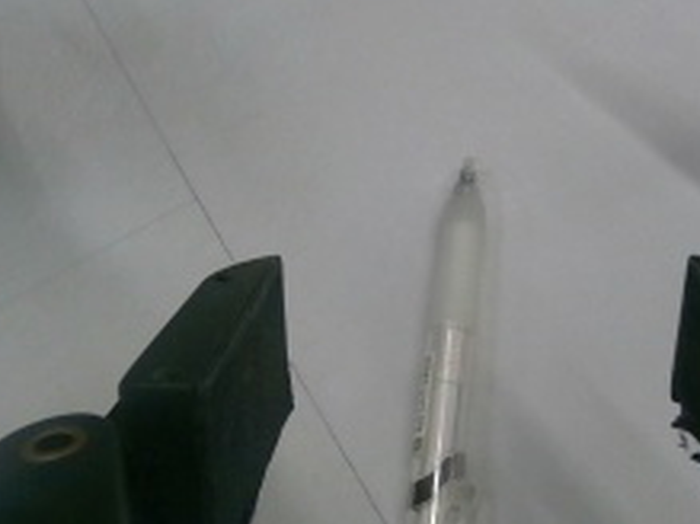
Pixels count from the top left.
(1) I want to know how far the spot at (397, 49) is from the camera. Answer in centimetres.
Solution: Roughly 23.2 centimetres.
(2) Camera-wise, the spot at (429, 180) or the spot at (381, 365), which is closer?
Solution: The spot at (381, 365).
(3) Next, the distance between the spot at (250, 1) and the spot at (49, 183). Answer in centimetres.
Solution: Roughly 9.7 centimetres.
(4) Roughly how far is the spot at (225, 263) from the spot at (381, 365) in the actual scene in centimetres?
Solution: Roughly 5.6 centimetres.
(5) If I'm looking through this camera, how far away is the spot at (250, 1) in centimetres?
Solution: Roughly 26.0 centimetres.
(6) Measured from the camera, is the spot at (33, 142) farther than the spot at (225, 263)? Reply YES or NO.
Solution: YES.
